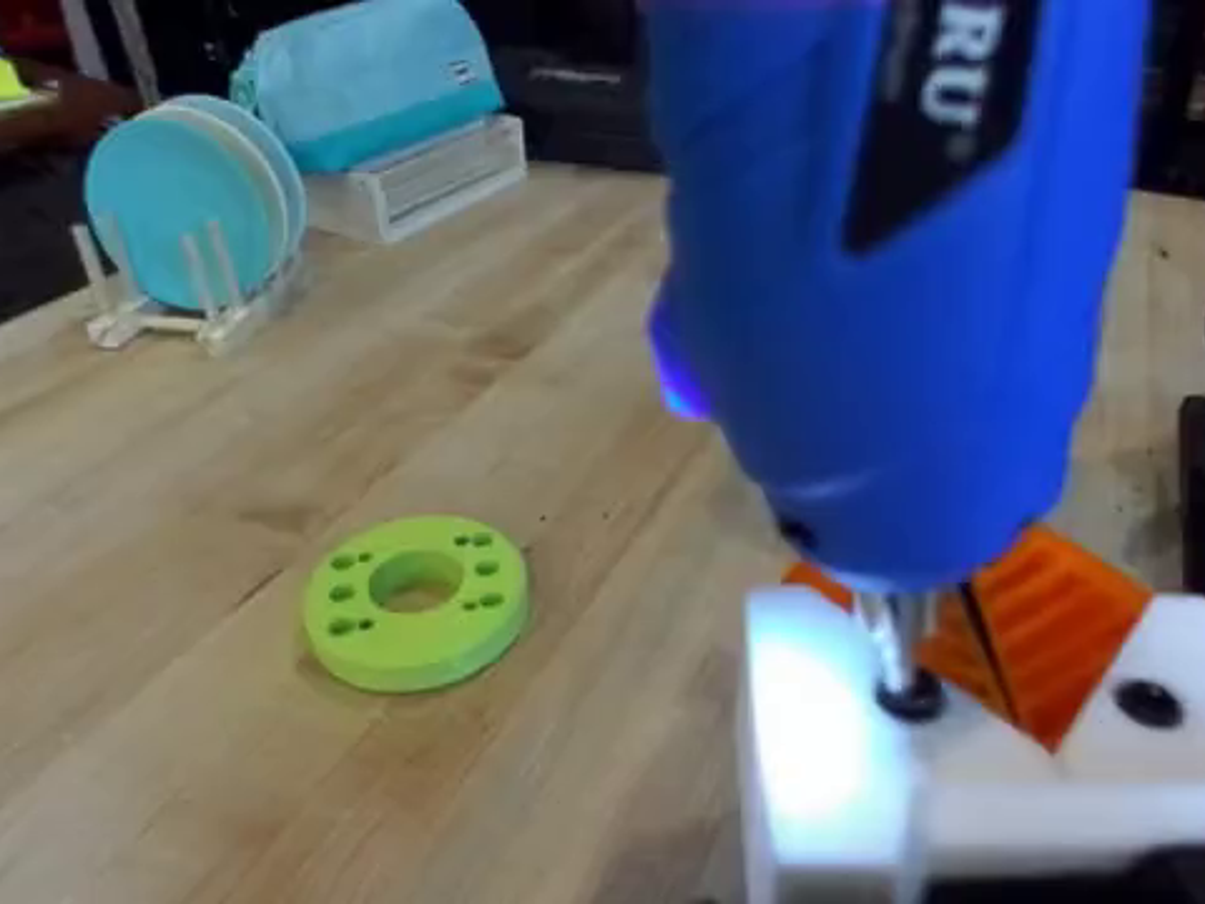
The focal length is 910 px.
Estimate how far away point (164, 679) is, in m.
0.361
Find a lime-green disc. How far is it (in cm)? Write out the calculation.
Position in the image: (415, 601)
Opposite edges: (305, 605), (528, 605)
Apparent span = 528 - 305 = 223 px
Real span ≈ 8.9 cm
Depth = focal length * real span / apparent span = 910 * 8.9 / 223 = 36.3 cm
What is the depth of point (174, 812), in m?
0.315
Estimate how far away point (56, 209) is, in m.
2.818
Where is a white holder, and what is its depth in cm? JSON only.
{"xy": [126, 315], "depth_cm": 57.2}
